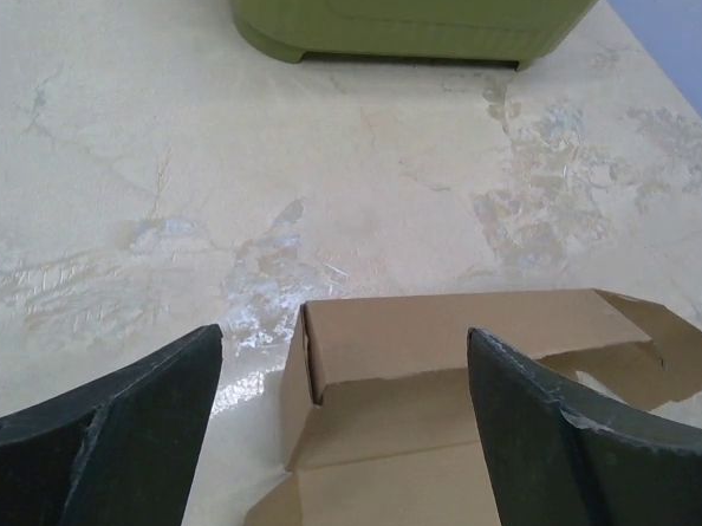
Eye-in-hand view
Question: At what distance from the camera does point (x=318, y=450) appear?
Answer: Point (x=318, y=450) has a depth from the camera of 24.8 centimetres.

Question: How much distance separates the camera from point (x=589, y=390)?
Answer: Point (x=589, y=390) sits 9.2 centimetres from the camera.

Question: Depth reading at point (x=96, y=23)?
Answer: The range from the camera to point (x=96, y=23) is 36.1 centimetres.

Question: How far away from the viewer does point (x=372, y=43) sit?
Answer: Seen from the camera, point (x=372, y=43) lies at a depth of 38.9 centimetres.

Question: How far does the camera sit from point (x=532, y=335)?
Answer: Point (x=532, y=335) has a depth from the camera of 22.7 centimetres.

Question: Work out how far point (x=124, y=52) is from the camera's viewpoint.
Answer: The photo places point (x=124, y=52) at a depth of 35.7 centimetres.

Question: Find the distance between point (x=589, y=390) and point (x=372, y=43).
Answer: The distance from point (x=589, y=390) to point (x=372, y=43) is 36.7 centimetres.

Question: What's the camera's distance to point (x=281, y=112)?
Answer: Point (x=281, y=112) is at a depth of 37.3 centimetres.

